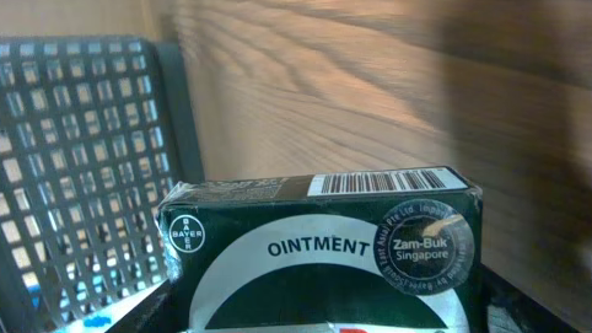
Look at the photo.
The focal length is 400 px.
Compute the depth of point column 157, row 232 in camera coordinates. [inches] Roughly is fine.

That's 22 in.

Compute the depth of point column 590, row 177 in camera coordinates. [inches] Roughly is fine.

That's 3 in.

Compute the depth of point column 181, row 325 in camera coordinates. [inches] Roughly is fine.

That's 3 in.

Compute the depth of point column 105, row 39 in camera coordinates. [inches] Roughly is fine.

That's 20 in.

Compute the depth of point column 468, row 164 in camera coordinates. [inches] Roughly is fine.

That's 4 in.

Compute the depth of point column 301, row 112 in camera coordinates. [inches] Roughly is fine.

That's 8 in.

